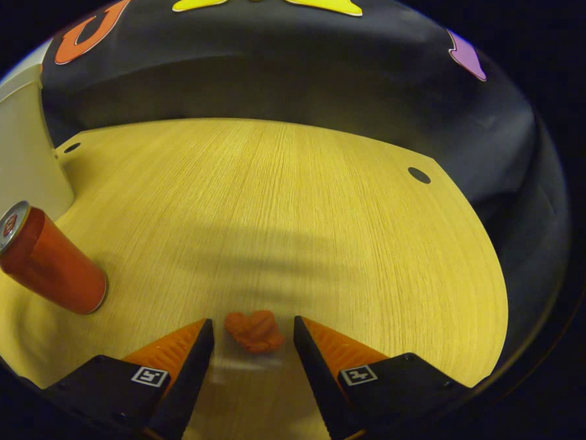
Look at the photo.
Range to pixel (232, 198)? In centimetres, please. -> 23.3 cm
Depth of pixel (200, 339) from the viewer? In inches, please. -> 3.9 in
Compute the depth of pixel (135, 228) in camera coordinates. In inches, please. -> 7.0 in
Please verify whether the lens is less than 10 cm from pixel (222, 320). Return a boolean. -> False
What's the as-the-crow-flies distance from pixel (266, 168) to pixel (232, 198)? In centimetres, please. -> 8.3 cm
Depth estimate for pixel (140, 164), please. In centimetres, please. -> 26.0 cm
